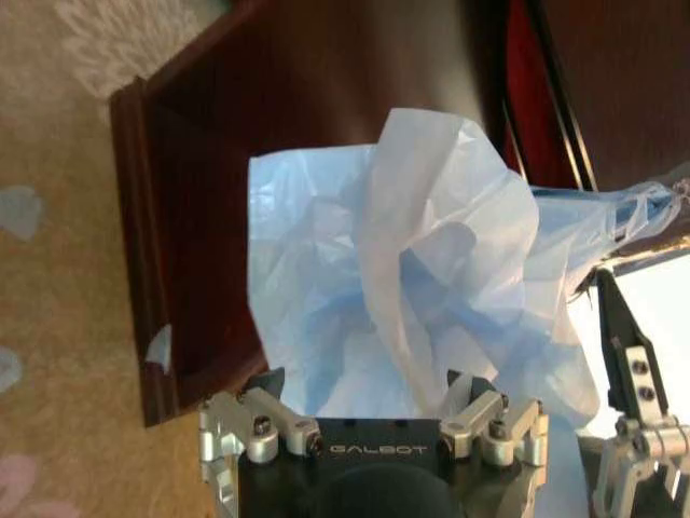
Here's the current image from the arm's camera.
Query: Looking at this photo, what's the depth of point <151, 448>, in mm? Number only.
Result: 549
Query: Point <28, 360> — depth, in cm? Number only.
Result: 43
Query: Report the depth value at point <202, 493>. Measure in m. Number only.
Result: 0.61
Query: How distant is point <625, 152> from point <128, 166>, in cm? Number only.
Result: 69
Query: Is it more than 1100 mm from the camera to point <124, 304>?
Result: No
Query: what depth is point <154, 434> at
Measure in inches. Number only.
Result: 22
